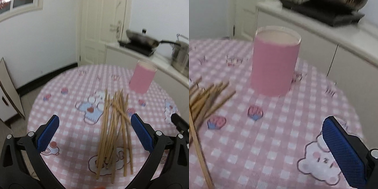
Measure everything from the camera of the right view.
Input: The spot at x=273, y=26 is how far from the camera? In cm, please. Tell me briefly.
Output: In camera coordinates, the spot at x=273, y=26 has a depth of 62.0cm.
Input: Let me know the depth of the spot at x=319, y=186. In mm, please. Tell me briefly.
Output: From the lens, the spot at x=319, y=186 is about 202mm away.
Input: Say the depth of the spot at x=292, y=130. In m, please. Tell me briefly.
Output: The distance from the camera to the spot at x=292, y=130 is 0.270m.
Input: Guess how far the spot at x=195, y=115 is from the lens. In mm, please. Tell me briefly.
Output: The spot at x=195, y=115 has a depth from the camera of 242mm.
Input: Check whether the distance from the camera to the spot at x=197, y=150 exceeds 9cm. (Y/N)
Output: Y
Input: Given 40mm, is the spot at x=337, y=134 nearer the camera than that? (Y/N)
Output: N
